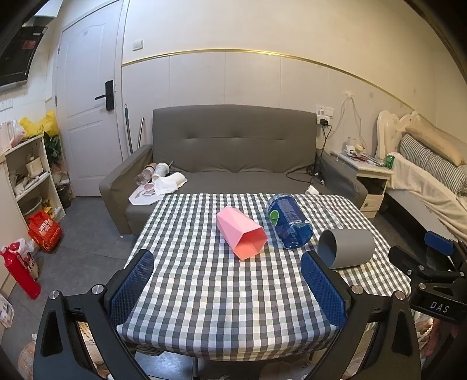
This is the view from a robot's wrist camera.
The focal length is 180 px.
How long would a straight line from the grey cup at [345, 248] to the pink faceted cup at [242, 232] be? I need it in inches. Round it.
7 in
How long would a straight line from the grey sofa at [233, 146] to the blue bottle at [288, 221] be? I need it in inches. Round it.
37 in
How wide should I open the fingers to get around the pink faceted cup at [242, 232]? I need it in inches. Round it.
2 in
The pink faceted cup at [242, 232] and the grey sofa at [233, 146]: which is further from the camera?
the grey sofa
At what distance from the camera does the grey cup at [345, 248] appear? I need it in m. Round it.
0.24 m
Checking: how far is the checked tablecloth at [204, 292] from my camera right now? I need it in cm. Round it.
24 cm
